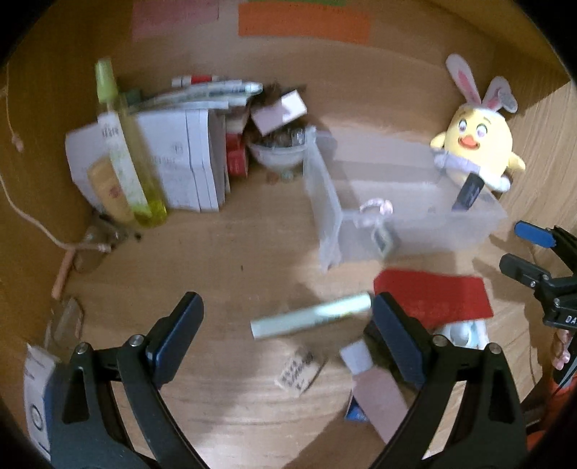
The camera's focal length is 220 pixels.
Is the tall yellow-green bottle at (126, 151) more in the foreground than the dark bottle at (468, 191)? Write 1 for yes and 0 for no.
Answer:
1
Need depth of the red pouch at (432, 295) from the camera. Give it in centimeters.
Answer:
Approximately 16.7 centimeters.
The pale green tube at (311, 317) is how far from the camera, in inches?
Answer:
It's roughly 6.9 inches from the lens.
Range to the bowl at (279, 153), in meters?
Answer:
The camera is 0.287 meters from the bowl at (279, 153).
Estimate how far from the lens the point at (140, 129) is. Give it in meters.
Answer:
It's roughly 0.186 meters from the lens.
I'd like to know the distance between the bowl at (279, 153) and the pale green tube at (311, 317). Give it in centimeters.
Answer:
Somewhere around 21.3 centimeters.
